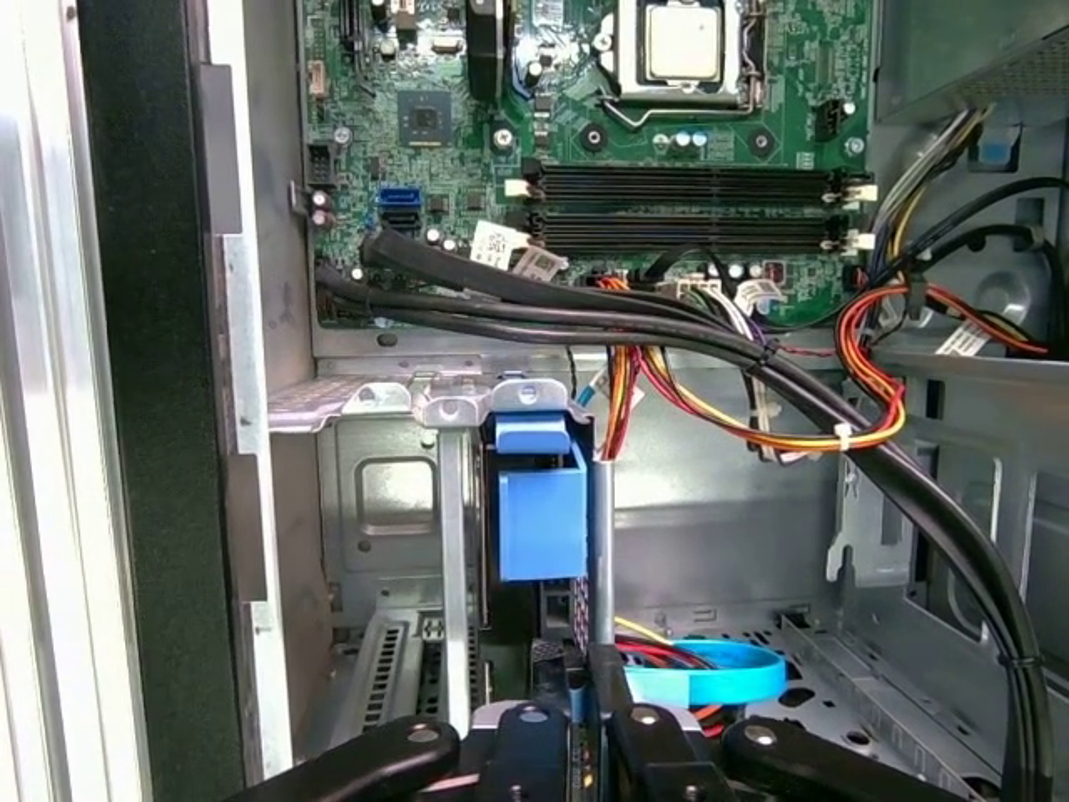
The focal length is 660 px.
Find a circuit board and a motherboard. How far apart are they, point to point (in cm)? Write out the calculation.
Circuit board: at (369, 91), depth ≈ 27.0 cm
Motherboard: at (613, 134), depth ≈ 28.4 cm
Gap in the image plane ≈ 10.3 cm
Depth gap = 28.4 - 27.0 = 1.4 cm
Straight-line distance = √(gap in the image plane² + depth gap²) = √(10.3² + 1.4²) = 10.4 cm
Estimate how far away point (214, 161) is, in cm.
12.8
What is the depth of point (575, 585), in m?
0.163
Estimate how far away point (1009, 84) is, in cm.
25.5
